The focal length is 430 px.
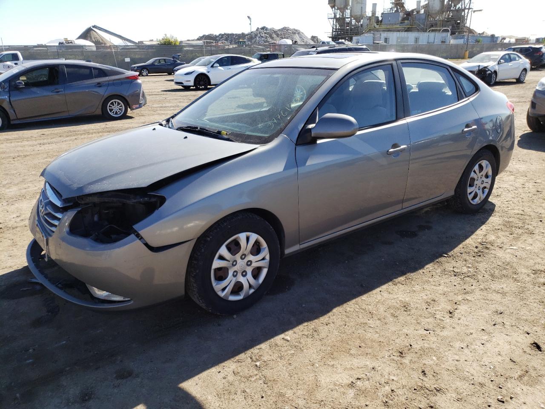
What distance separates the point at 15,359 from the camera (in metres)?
2.70

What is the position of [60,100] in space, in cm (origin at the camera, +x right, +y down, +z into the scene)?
(-513, -252, 1036)

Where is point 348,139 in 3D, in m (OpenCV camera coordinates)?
(0.61, -0.53, 3.47)

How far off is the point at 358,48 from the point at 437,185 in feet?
62.4

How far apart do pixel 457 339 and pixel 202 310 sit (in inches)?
71.2

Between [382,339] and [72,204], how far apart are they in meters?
2.28

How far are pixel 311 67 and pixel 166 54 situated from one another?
36699mm

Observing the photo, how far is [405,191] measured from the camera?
399 cm

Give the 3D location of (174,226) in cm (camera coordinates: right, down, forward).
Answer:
(-61, 14, 265)

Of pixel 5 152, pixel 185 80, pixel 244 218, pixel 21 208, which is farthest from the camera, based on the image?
pixel 185 80

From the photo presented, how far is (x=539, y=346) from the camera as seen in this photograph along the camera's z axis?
9.21ft

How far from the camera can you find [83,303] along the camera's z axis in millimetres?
2709

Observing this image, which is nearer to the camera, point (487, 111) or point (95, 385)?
point (95, 385)

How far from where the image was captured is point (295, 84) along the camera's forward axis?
3.67m

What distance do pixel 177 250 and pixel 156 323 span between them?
0.72 metres

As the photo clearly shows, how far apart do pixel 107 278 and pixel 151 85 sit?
20917mm

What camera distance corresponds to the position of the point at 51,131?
9.98 meters

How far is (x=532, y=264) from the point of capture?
386 cm

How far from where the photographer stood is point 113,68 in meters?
11.4

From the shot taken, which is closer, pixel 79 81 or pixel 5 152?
pixel 5 152

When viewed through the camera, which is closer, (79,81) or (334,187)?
(334,187)

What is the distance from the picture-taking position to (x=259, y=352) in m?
2.77

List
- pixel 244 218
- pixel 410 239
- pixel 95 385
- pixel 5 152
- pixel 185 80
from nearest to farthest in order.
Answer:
pixel 95 385 < pixel 244 218 < pixel 410 239 < pixel 5 152 < pixel 185 80
